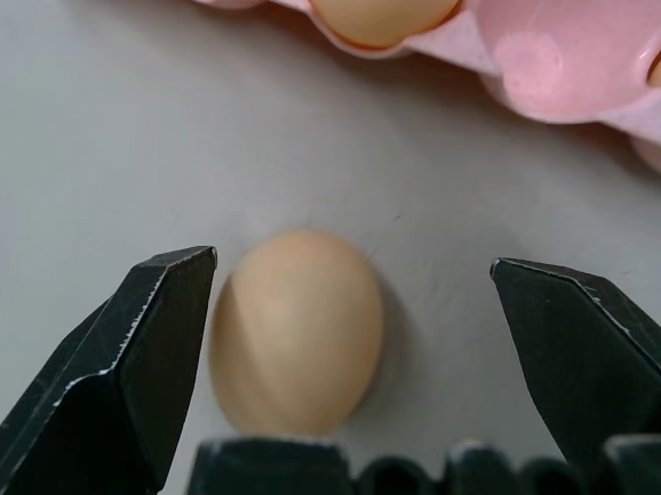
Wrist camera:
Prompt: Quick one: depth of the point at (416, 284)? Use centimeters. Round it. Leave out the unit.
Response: 12

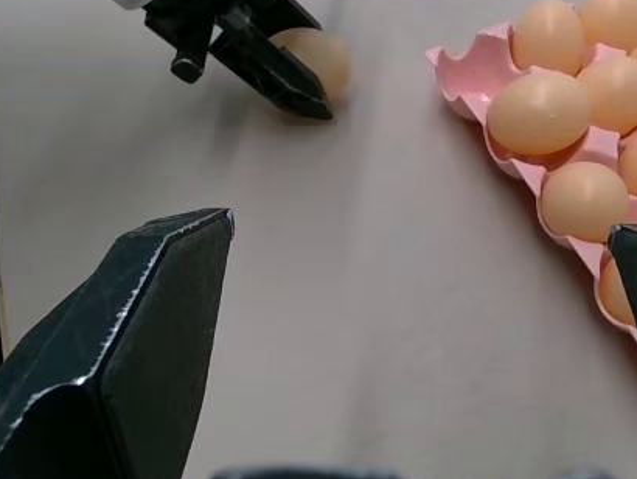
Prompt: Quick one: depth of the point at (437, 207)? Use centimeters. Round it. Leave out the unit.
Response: 30

